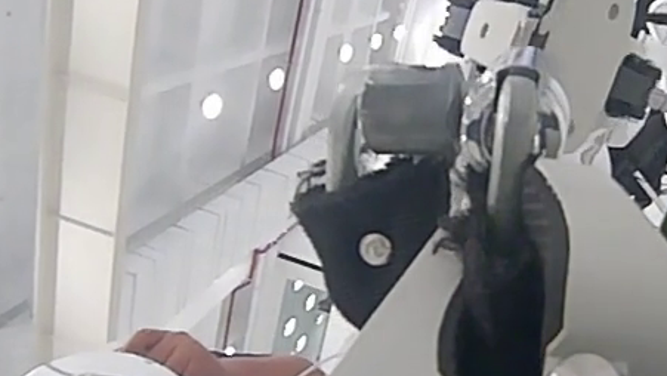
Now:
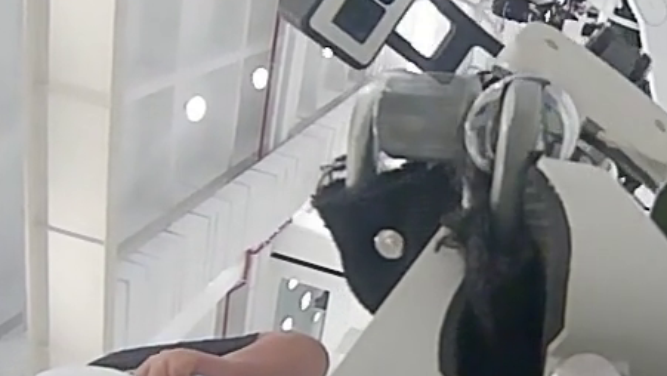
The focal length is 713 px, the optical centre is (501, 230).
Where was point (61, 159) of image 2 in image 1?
[76, 149]
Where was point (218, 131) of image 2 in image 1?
[232, 129]
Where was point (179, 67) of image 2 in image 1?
[198, 64]
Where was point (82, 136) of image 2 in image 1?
[98, 128]
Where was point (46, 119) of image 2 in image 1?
[64, 109]
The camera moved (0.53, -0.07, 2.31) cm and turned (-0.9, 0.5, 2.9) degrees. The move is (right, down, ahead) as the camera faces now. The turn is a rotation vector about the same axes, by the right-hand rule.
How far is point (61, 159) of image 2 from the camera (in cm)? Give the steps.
In image 1: (76, 149)
Lens distortion: too large to triangulate
Depth ~ 435.6 cm
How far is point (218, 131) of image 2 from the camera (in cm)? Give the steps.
In image 1: (232, 129)
Lens distortion: small
Without the rotation = (232, 129) rotated by (0.9, -0.5, -2.9) degrees = (219, 131)
Shift in x = 219 - 218 = 1 px, too small to triangulate
Depth ~ 591.8 cm
